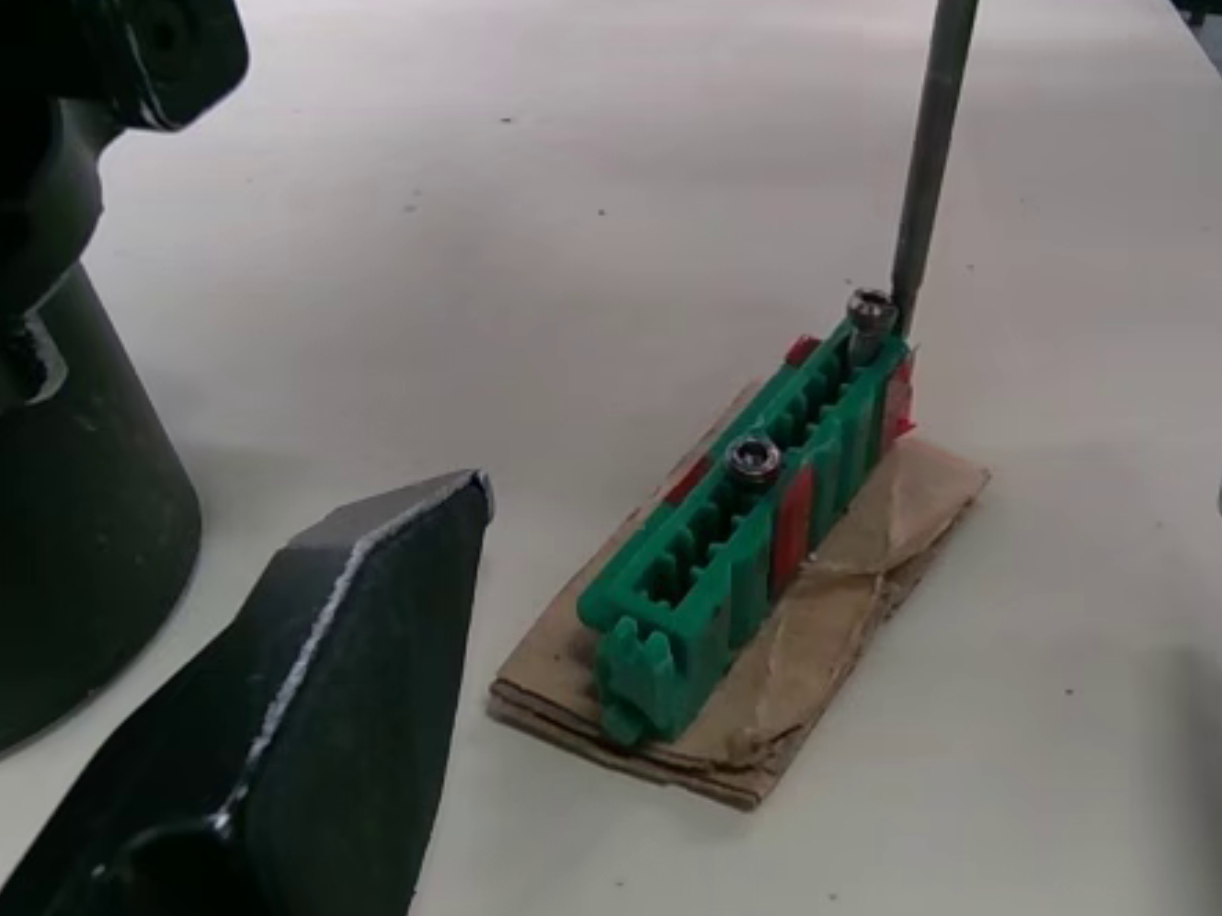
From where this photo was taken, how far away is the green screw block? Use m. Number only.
0.097
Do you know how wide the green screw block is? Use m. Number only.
0.014
